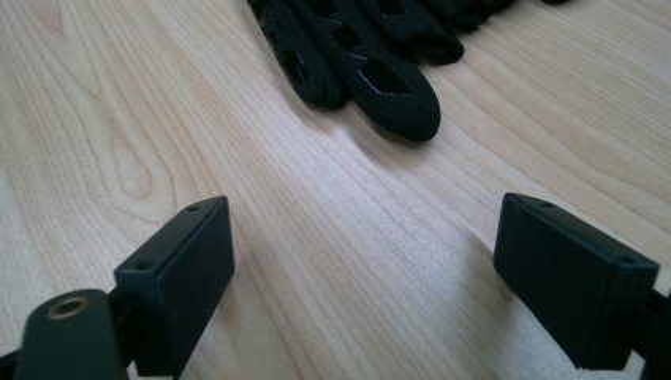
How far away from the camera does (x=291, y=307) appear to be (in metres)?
0.10

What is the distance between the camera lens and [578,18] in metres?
0.16

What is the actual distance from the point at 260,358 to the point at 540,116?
0.13 metres

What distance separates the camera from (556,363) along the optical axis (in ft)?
0.30

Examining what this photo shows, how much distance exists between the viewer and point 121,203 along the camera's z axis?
112 millimetres

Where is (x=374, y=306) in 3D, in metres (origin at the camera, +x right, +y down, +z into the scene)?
(0.012, 0.033, 0.099)

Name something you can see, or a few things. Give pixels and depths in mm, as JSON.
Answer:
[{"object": "black glove", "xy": [396, 95], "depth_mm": 117}]

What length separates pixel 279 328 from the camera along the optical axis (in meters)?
0.10

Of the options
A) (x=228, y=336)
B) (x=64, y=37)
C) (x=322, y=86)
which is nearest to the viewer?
(x=228, y=336)

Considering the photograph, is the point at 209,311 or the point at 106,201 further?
the point at 106,201

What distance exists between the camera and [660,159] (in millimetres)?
122

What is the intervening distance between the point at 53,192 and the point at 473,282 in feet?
0.45

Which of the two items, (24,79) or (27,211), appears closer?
(27,211)

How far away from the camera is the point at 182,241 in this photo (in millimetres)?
67

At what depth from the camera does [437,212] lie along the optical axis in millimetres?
112

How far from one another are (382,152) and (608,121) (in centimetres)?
8.9

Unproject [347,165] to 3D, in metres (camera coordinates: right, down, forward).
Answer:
(0.005, -0.009, 0.121)

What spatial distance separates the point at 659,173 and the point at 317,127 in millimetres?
122
